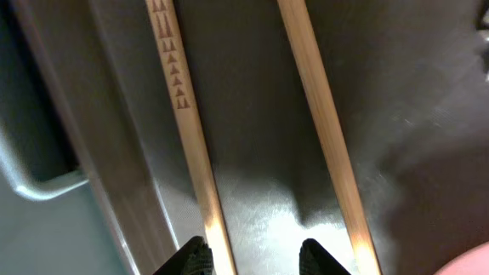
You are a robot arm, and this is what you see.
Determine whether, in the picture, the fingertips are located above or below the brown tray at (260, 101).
below
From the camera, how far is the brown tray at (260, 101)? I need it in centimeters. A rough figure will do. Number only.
9
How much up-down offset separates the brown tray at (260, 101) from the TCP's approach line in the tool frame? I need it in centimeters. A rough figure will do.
up: 5
